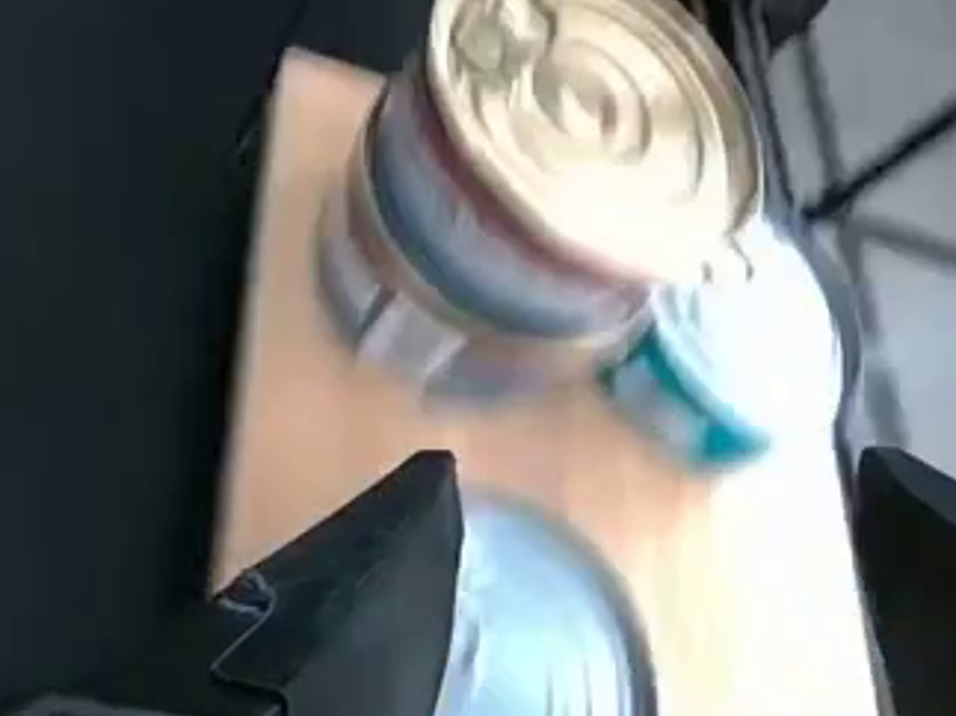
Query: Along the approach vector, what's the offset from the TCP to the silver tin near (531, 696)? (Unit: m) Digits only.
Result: 0.066
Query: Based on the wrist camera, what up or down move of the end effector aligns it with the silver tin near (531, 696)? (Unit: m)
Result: down: 0.085
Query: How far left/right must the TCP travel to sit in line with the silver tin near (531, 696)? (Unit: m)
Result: left: 0.023
